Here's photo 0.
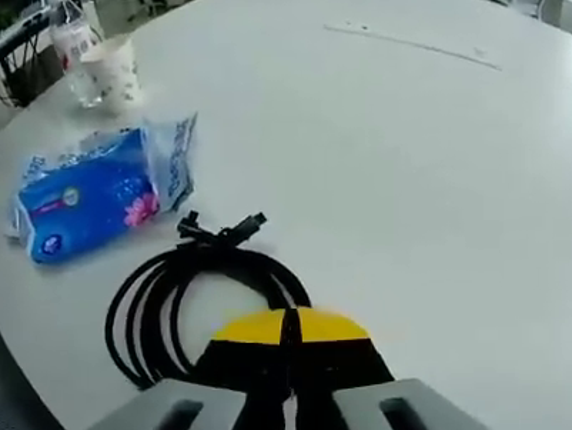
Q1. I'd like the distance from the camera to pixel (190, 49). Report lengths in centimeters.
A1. about 40 cm

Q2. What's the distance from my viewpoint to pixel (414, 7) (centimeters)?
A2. about 49 cm

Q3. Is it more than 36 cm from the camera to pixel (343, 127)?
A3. no

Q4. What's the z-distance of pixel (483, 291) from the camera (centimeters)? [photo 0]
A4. about 16 cm

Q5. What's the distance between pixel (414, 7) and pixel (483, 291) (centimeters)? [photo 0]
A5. about 61 cm

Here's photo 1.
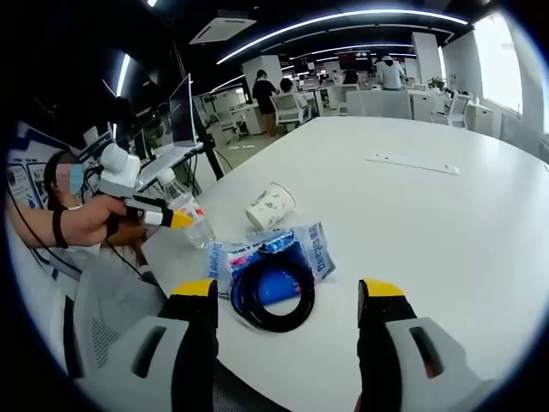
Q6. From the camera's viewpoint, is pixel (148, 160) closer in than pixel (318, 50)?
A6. yes

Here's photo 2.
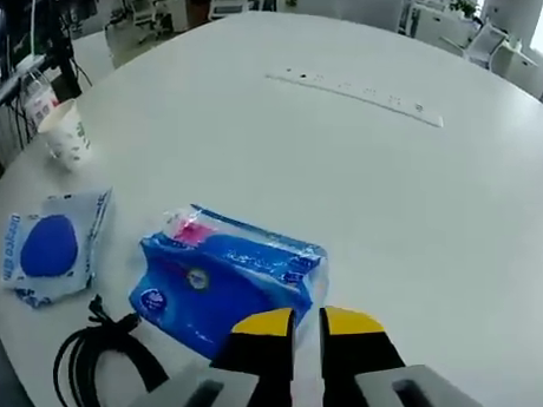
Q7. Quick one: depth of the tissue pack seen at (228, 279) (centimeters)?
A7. about 16 cm

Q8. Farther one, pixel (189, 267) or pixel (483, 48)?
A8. pixel (483, 48)

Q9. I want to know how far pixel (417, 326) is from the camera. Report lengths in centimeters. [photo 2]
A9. about 15 cm

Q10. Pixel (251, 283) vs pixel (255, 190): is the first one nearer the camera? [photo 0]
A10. yes

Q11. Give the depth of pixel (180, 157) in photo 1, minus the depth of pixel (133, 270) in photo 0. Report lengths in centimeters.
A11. 30 cm

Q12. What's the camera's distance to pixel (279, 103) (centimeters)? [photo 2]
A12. about 32 cm

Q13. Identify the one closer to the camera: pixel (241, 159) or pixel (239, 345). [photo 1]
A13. pixel (239, 345)

